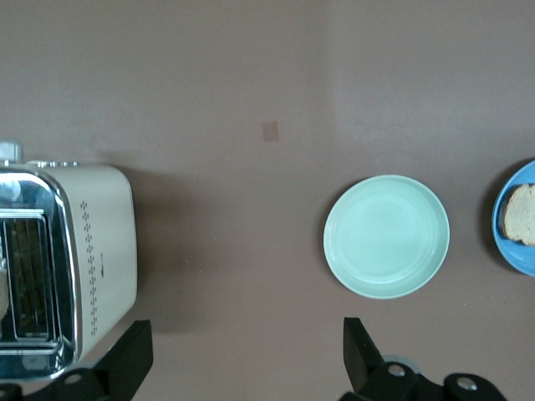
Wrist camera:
Exceeds 0.3 m in width: the pale green plate near column 387, row 227?
Answer:
no
How far from the blue plate near column 517, row 254 is the tan bread slice near column 519, row 213? Roughly is fine.
Answer:
0.07 m
